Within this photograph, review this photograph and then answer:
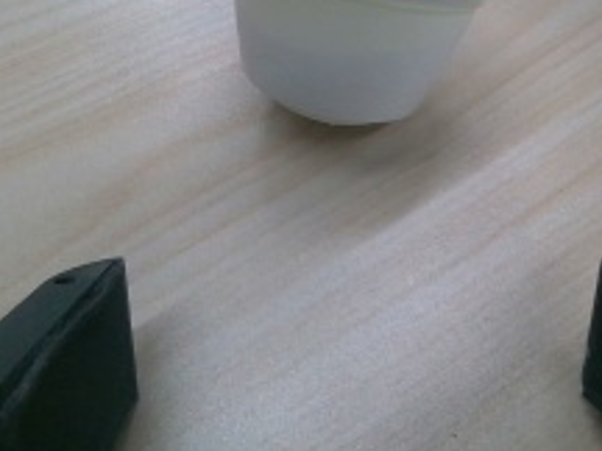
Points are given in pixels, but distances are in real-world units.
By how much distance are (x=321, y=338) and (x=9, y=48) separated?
4.14 inches

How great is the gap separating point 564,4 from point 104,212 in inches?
4.90

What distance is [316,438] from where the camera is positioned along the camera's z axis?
0.100m

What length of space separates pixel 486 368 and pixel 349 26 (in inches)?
2.52

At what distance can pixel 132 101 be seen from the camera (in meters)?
0.139

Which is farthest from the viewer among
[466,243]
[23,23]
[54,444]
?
[23,23]

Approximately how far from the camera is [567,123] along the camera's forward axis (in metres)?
0.135

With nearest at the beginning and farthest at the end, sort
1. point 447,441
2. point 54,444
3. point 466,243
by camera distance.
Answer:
point 54,444, point 447,441, point 466,243

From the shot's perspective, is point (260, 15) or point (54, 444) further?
point (260, 15)

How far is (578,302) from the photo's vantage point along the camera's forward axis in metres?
0.113

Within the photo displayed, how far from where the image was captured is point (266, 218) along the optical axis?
123mm

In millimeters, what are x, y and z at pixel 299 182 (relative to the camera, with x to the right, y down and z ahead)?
(0, -9, 128)

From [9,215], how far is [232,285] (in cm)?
4.9

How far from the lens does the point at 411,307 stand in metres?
0.113

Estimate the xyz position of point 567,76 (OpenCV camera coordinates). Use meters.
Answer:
(0.062, -0.035, 0.143)

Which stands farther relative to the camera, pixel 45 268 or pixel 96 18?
pixel 96 18

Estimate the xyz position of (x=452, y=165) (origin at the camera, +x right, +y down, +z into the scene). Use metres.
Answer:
(0.032, -0.013, 0.130)

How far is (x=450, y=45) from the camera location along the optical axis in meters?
0.115

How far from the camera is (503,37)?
0.150m

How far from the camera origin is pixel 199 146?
0.435ft

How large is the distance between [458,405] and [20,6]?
0.141 meters

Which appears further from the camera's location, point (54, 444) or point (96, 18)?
point (96, 18)

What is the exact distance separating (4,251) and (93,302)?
49 millimetres
